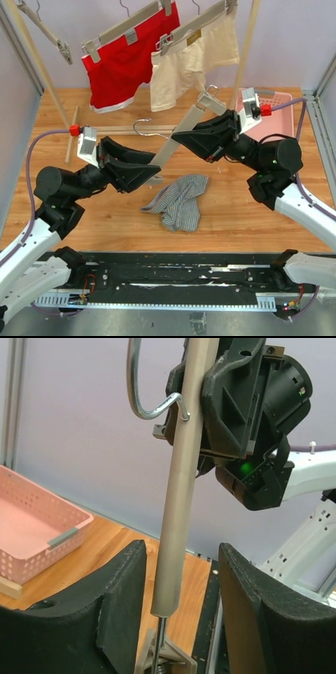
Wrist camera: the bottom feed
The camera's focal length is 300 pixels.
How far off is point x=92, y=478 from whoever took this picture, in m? 0.916 m
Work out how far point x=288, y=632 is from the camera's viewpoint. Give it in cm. 4.7 cm
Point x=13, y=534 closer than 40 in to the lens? yes
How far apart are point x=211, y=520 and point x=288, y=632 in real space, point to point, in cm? 82.7 cm
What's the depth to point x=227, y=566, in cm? 11.2 cm
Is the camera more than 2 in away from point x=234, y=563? yes
